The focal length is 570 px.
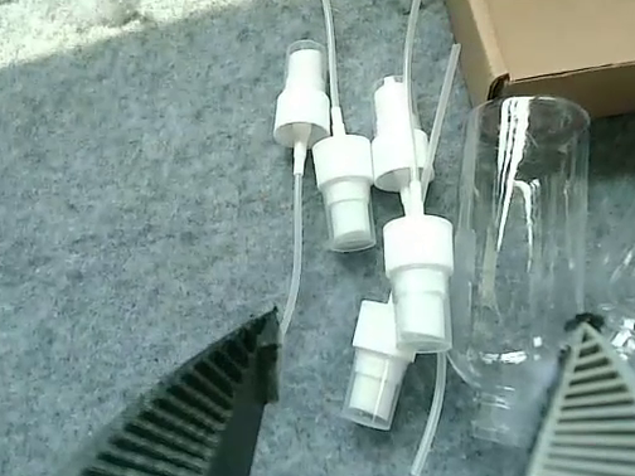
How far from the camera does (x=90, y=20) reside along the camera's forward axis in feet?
0.914

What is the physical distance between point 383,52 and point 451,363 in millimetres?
132

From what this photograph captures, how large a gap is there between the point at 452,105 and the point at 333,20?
0.223ft

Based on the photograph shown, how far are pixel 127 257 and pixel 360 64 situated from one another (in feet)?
0.422

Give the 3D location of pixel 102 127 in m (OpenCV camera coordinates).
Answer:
(-0.099, -0.051, 0.258)

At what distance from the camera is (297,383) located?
21.0 centimetres

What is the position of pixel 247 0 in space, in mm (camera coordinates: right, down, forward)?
(-33, -111, 267)

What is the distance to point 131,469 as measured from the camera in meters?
0.085

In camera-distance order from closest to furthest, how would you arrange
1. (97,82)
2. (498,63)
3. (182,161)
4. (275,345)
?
(275,345) → (498,63) → (182,161) → (97,82)

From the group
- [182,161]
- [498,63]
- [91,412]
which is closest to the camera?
[498,63]

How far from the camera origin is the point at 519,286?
208mm

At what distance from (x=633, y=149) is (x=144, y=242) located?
0.636 ft

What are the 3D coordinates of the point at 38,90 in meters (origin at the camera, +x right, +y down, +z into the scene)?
(-0.135, -0.072, 0.271)

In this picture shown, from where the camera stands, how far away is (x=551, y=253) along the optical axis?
0.687 ft

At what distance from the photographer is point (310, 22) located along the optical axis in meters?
0.257

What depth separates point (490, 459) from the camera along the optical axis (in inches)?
7.58

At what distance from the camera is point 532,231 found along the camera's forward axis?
21.3cm

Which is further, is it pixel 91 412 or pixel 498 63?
pixel 91 412

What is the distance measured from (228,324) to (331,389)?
0.047m

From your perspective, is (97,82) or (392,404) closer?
(392,404)

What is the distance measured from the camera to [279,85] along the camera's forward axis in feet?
0.819

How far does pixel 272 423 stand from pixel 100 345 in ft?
0.256

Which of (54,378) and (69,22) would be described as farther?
(69,22)
